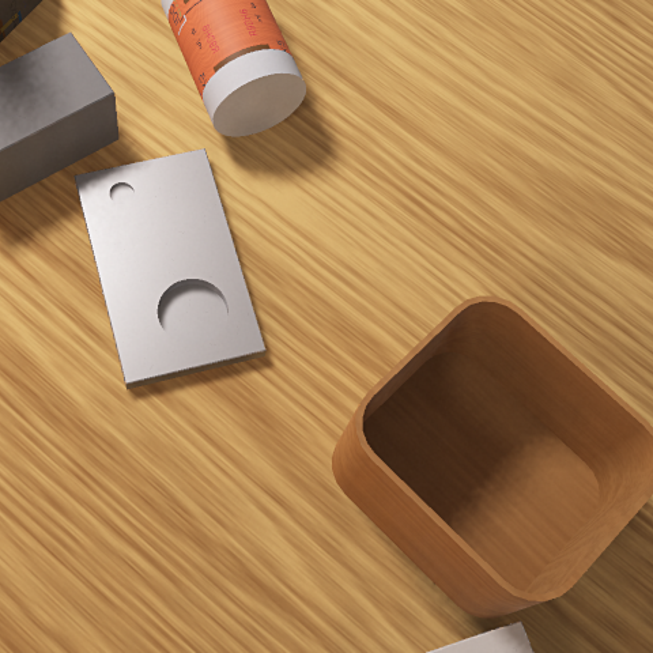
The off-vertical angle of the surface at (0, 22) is 0 deg.
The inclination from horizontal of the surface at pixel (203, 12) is 32 deg.
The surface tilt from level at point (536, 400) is 90 deg.
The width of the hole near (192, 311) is 3 centimeters.
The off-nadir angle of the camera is 23 deg.
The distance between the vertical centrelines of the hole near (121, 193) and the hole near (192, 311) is 7 centimeters.
